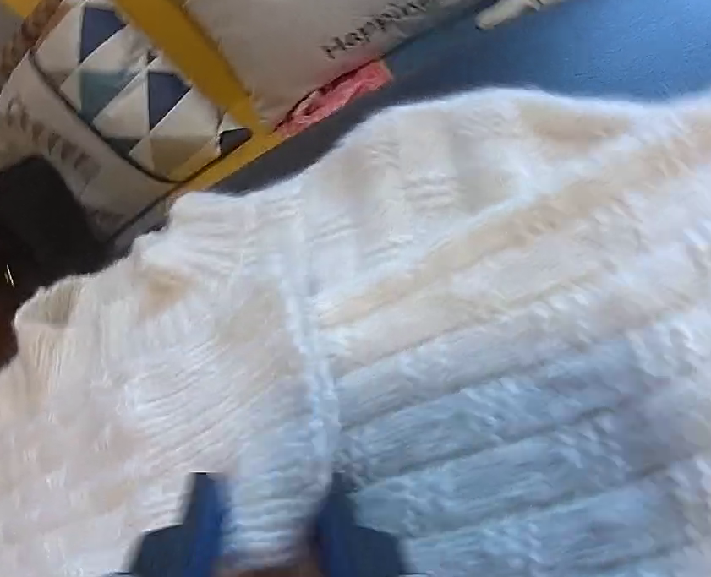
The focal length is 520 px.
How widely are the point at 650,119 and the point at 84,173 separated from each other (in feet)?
2.38

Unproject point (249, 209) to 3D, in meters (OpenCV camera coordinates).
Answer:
(-0.042, -0.032, 0.205)

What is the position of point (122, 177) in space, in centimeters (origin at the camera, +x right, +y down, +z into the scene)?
(-32.2, -16.4, 67.3)

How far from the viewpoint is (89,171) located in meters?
0.66

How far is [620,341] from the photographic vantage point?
10.0cm

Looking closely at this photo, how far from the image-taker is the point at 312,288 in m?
0.16

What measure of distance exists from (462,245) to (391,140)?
0.06 m

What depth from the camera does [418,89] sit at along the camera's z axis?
216mm

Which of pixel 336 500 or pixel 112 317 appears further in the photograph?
pixel 112 317

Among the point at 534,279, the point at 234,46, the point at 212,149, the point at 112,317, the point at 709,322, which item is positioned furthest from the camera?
the point at 212,149

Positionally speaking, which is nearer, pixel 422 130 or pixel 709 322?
pixel 709 322

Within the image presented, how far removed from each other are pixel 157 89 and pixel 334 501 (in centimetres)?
64.4

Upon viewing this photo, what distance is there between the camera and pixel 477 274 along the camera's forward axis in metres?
0.14

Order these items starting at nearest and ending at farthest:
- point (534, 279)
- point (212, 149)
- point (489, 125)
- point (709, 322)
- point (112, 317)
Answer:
point (709, 322) < point (534, 279) < point (489, 125) < point (112, 317) < point (212, 149)

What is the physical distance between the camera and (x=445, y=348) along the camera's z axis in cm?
12.7

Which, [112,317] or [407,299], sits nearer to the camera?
[407,299]

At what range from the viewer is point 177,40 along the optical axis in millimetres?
647

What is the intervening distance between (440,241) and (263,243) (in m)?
0.07

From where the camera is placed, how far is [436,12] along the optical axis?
20.96 inches

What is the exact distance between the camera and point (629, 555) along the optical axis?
0.281 feet

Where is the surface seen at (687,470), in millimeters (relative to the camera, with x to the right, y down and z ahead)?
(66, 32, 82)

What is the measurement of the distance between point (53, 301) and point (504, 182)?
24.1cm

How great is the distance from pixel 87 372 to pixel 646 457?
0.734 feet
